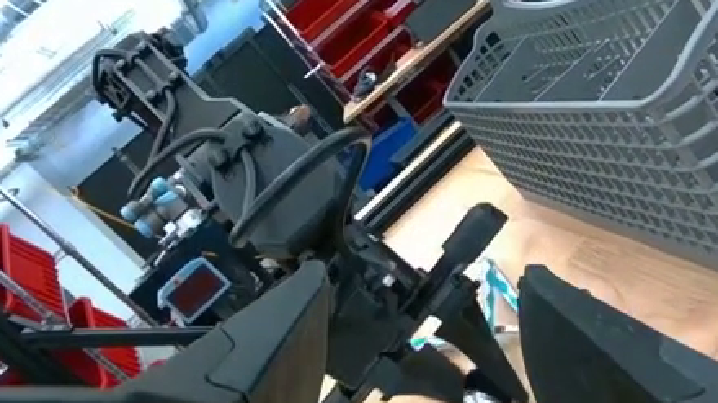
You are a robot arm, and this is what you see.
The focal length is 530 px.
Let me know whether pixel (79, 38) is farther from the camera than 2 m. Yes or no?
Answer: Yes.
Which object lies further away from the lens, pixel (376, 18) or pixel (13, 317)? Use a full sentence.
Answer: Between pixel (376, 18) and pixel (13, 317), the one lying at greater depth is pixel (376, 18).
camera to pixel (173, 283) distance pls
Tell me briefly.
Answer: The camera's distance to pixel (173, 283) comes out to 2.64 m.
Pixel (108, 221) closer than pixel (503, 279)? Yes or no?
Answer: No.
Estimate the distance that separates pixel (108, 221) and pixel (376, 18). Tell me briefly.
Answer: distance from pixel (108, 221) to pixel (376, 18) is roughly 2.86 m
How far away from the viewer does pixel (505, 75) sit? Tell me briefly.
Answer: Along the camera's viewing axis, pixel (505, 75) is 0.46 m out.
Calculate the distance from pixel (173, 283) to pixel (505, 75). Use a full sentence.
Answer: Taking depth into account, pixel (173, 283) and pixel (505, 75) are 2.47 m apart.
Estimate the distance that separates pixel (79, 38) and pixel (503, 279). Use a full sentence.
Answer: Measured point to point, pixel (79, 38) and pixel (503, 279) are 4.70 m apart.
